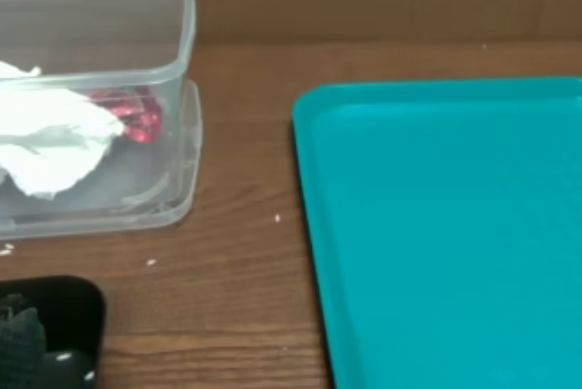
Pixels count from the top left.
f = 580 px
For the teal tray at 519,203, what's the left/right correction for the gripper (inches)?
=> right by 5.3 inches
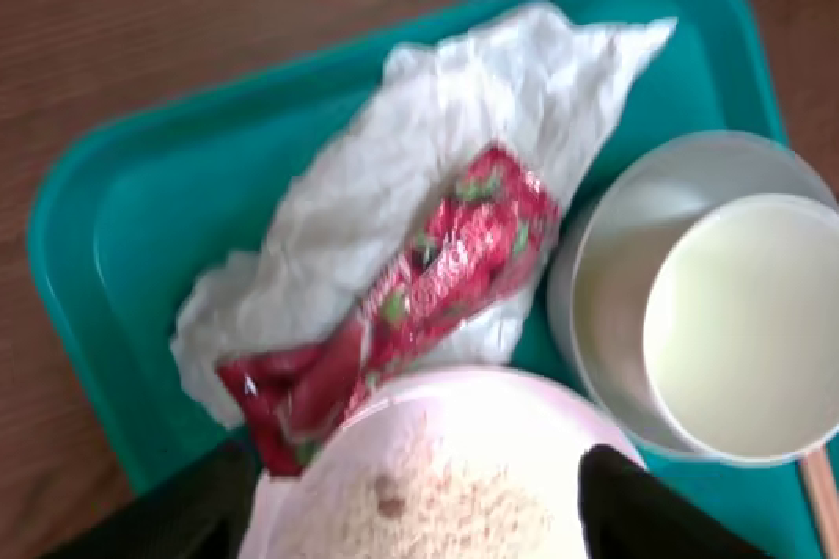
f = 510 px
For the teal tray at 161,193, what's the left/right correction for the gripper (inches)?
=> left by 3.9 inches
